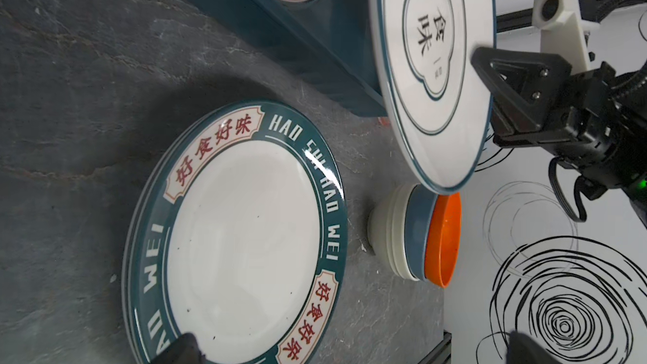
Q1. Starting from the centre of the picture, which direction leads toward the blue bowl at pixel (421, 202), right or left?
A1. right

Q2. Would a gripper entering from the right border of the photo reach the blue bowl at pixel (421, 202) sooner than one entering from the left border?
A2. yes

